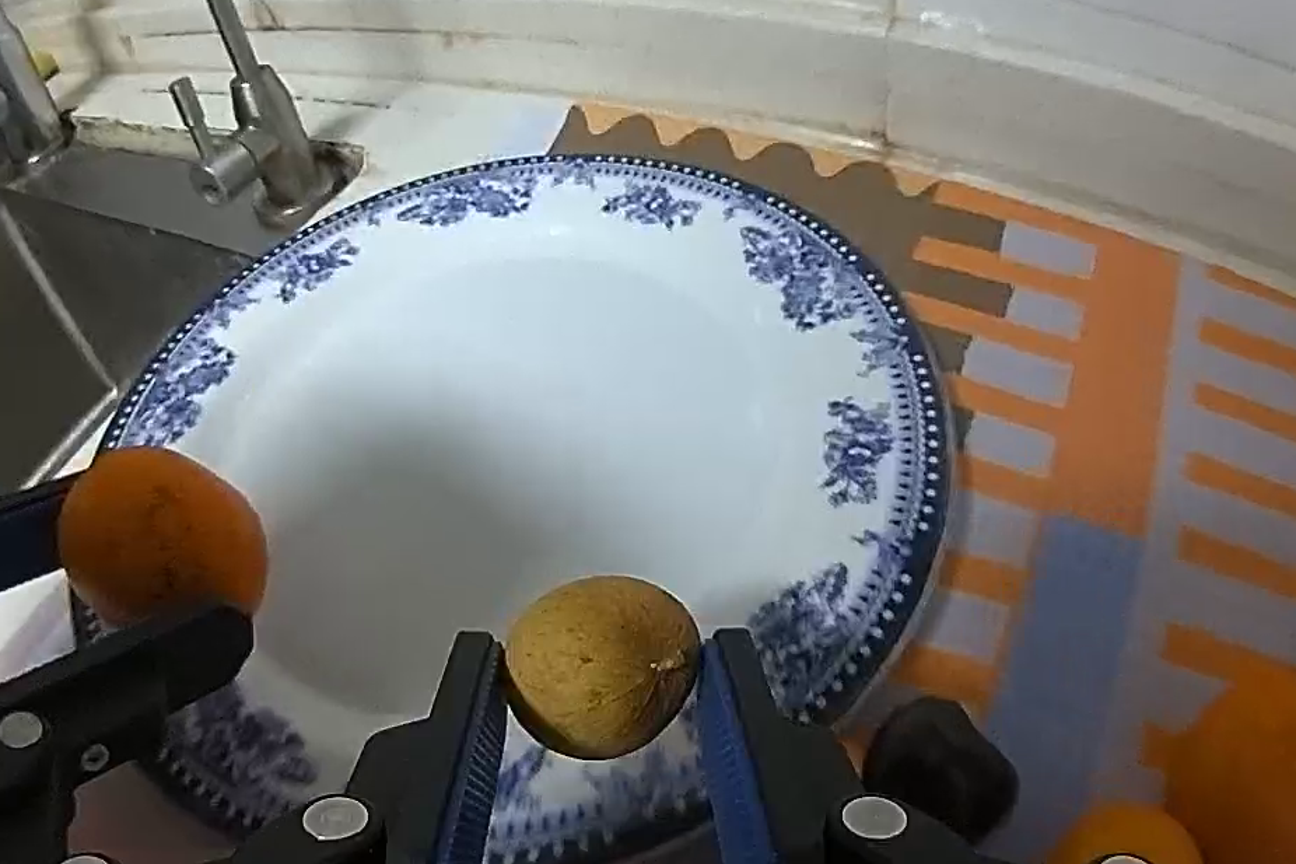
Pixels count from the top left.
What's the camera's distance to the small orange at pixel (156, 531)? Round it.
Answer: Relative to the camera, the small orange at pixel (156, 531) sits at a depth of 14 centimeters.
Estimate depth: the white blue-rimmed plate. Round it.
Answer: The picture puts the white blue-rimmed plate at a depth of 22 centimeters.
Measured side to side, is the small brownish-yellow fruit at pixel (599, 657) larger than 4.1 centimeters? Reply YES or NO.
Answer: NO.
